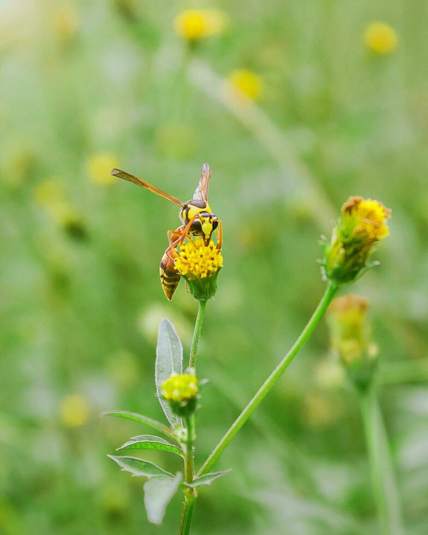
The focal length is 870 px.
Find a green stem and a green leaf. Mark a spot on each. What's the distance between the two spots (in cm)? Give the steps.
Green stem: at (270, 380), depth ≈ 13.4 cm
Green leaf: at (167, 363), depth ≈ 14.3 cm
Difference in the image plane ≈ 1.6 cm
Depth difference = 14.3 - 13.4 = 0.9 cm
Distance = sqrt(difference in the image plane^2 + depth difference^2) = sqrt(1.6^2 + 0.9^2) = 1.8 cm
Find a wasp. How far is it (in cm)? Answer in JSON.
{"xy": [189, 225], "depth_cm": 15.1}
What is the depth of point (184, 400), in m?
0.135
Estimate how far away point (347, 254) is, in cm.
15.0
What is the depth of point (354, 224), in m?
0.151
